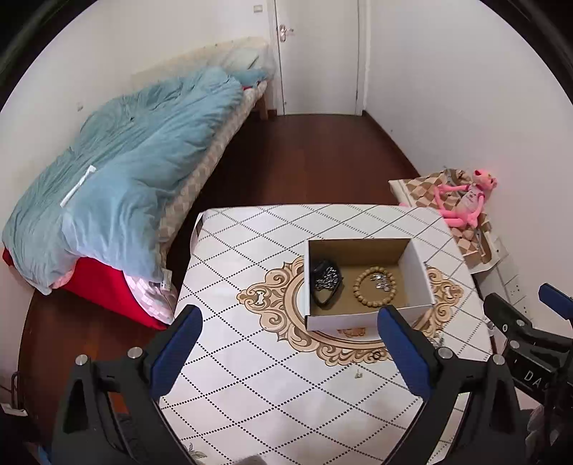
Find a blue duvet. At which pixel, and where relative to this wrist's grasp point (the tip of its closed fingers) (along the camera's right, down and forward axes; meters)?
(121, 172), offset (-0.373, -0.193, 0.236)

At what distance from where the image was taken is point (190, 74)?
132.0 centimetres

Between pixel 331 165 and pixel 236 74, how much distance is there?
1118 millimetres

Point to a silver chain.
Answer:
[324,282]

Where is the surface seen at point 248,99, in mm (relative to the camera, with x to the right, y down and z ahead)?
(-264, -942, 1195)

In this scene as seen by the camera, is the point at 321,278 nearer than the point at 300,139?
Yes

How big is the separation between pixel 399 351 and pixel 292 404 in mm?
242

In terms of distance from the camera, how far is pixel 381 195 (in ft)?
3.919

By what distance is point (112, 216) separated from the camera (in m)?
0.333

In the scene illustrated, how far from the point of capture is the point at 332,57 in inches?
61.61

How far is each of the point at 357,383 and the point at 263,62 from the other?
7.554 ft

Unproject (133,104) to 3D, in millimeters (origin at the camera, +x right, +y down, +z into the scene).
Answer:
(-1336, -1192, 1246)

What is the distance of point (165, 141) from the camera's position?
515mm

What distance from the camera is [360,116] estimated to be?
2.085 m

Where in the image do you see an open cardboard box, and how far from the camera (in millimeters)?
[416, 271], 303 millimeters

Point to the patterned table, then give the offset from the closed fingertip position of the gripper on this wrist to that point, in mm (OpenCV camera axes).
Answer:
[257,390], offset (-44, 173, 127)

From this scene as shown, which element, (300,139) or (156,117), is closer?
(156,117)

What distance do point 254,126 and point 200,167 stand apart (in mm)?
1598

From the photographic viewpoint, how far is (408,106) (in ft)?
3.699

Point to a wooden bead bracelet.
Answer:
[374,289]

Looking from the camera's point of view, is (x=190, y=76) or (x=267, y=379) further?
(x=190, y=76)

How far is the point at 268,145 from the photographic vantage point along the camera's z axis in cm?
163.8
